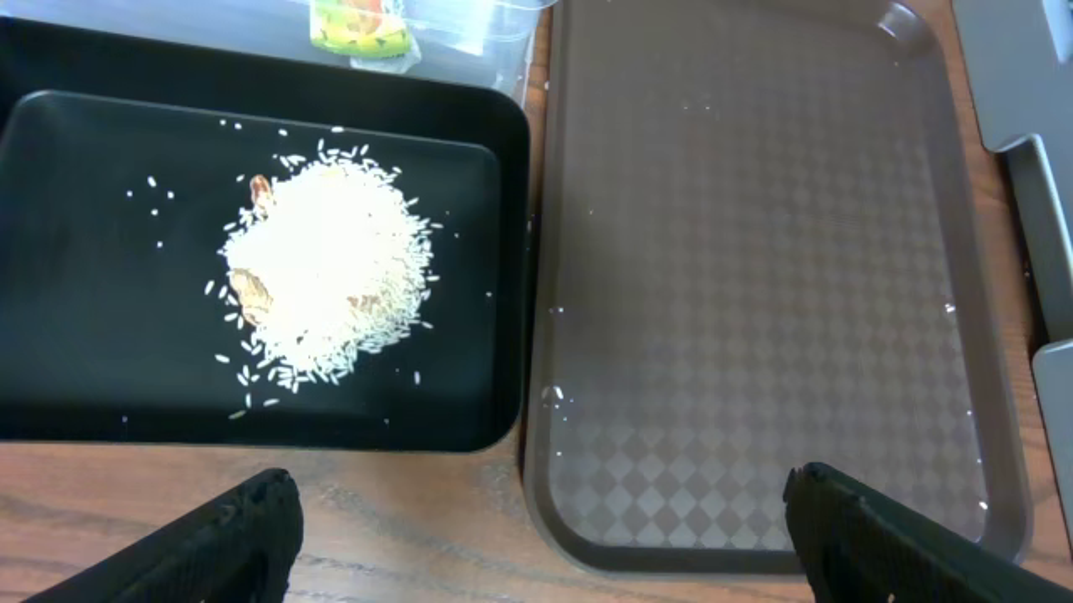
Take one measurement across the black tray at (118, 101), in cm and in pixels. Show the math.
True span ≈ 18.8 cm
Opposite edges: (256, 443), (267, 60)
Apparent span = √((267 − 256)² + (443 − 60)²) = 383 px
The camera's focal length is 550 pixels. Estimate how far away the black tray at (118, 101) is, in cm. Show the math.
Distance from the camera = focal length × true span ÷ apparent span = 550 × 18.8 ÷ 383 = 27.0 cm
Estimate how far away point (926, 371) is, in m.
0.340
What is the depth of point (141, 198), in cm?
27.2
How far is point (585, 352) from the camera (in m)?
0.298
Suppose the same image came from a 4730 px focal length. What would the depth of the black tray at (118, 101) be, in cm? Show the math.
Distance from the camera = focal length × true span ÷ apparent span = 4730 × 18.8 ÷ 383 = 232.2 cm
